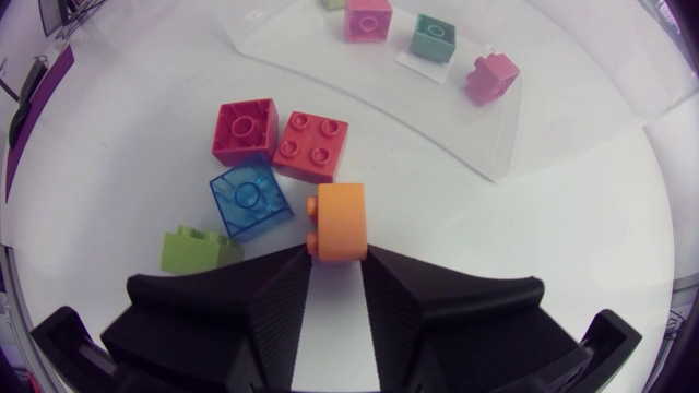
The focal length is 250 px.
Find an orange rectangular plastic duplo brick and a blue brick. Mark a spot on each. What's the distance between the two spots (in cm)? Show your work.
Orange rectangular plastic duplo brick: at (335, 243), depth: about 9.5 cm
Blue brick: at (251, 201), depth: about 11.3 cm
Difference in the image plane: about 4.3 cm
Depth difference = 11.3 - 9.5 = 1.8 cm
Straight-line distance = sqrt(difference in the image plane^2 + depth difference^2) = sqrt(4.3^2 + 1.8^2) = 4.7 cm
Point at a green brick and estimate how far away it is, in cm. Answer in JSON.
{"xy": [198, 251], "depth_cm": 9.3}
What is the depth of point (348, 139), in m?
0.145
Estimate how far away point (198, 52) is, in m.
0.173
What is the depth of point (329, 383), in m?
0.101
